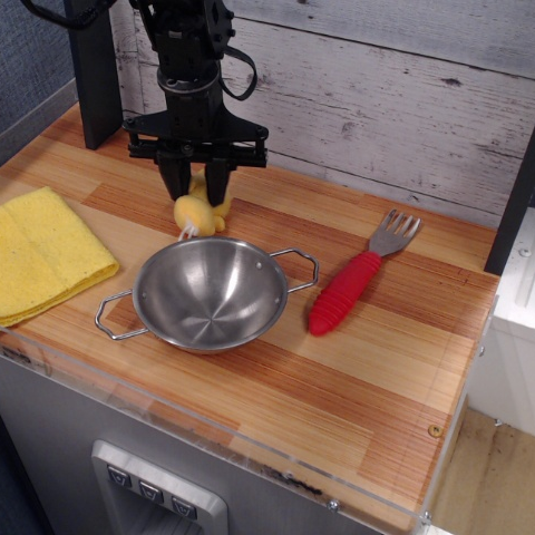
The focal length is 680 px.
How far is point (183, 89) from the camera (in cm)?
42.2
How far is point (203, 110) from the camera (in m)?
0.44
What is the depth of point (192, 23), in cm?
40.7
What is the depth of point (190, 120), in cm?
45.0
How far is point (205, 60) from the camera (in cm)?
41.9
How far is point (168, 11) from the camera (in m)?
0.42
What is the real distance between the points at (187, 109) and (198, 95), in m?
0.02
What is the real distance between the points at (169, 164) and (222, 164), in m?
0.04
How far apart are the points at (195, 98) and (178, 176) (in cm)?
7.4
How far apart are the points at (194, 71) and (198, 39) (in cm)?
2.3
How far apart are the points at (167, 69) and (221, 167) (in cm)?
8.1
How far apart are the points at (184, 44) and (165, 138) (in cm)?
8.8
